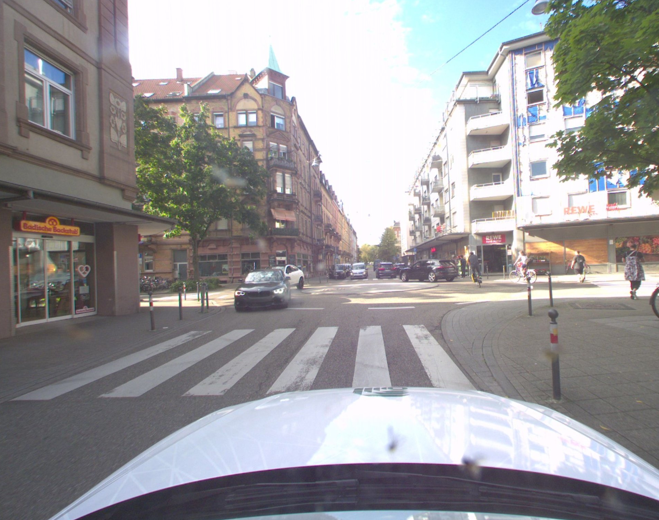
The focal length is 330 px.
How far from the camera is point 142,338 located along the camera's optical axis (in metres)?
7.81

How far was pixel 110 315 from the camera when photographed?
37.5 feet

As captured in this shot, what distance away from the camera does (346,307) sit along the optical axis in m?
11.1

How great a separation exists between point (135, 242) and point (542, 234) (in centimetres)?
2455

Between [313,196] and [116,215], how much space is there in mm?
38799

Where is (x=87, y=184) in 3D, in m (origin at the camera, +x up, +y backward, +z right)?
(2.16, -10.80, -6.89)

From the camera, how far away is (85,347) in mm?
7109

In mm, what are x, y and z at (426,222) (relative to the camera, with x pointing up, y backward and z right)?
(5080, -43855, 13435)

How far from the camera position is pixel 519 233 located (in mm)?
23438

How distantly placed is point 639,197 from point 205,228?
30.4 meters

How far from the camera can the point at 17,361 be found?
6.30 meters

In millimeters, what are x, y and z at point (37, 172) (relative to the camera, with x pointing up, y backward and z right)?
(2144, -9395, -7081)

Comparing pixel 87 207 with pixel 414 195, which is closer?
pixel 87 207

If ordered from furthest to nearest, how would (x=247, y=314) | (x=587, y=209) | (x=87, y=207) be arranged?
(x=587, y=209) → (x=247, y=314) → (x=87, y=207)

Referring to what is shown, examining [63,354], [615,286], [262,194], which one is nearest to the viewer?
[63,354]

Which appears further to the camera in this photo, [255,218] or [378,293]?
[255,218]

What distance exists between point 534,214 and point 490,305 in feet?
56.2

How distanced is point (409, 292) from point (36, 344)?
12120mm

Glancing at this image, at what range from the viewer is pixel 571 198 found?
71.5 feet

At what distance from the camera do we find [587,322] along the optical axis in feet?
20.3

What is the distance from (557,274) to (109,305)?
25.2 m

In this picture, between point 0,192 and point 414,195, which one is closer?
point 0,192

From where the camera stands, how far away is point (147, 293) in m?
8.81
